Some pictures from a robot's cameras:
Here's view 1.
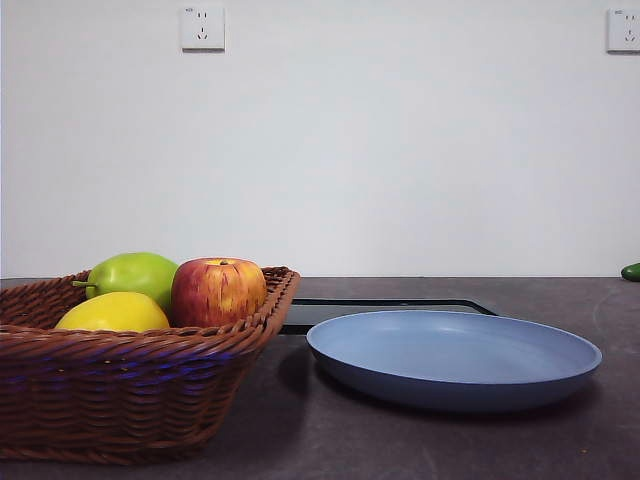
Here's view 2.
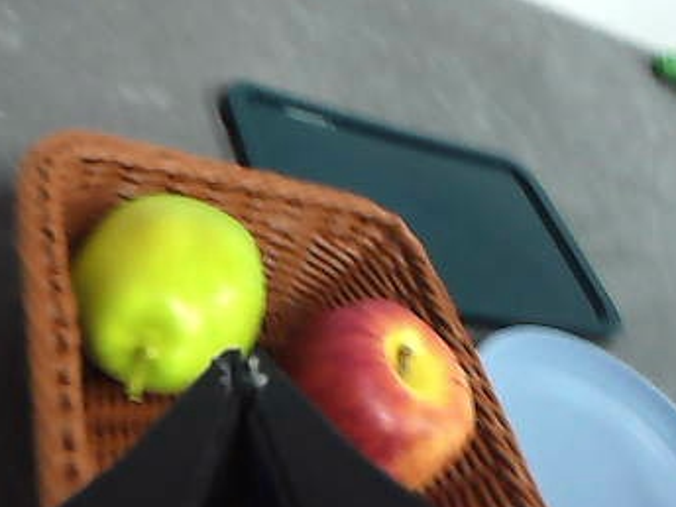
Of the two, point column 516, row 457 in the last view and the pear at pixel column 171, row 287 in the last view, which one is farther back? point column 516, row 457 in the last view
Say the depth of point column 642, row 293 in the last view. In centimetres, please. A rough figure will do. 67
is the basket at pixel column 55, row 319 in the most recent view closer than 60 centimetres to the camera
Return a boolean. true
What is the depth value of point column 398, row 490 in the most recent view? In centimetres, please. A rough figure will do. 9
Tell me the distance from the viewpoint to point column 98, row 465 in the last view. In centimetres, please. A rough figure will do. 31
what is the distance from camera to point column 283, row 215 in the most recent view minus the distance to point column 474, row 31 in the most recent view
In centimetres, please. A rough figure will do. -45
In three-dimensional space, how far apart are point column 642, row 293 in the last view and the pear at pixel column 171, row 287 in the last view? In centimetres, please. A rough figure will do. 47
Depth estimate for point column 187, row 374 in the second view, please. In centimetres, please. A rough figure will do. 30
